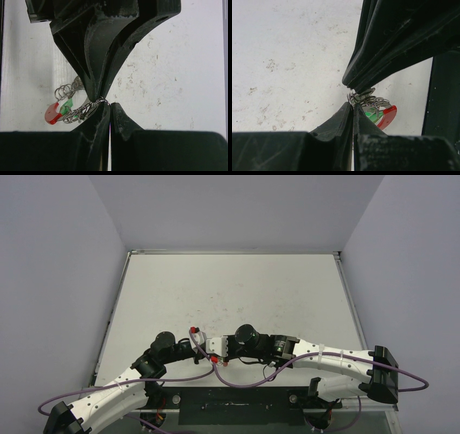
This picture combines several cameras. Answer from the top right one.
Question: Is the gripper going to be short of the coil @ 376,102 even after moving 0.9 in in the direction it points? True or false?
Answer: false

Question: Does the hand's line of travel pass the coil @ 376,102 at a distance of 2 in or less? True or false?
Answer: true

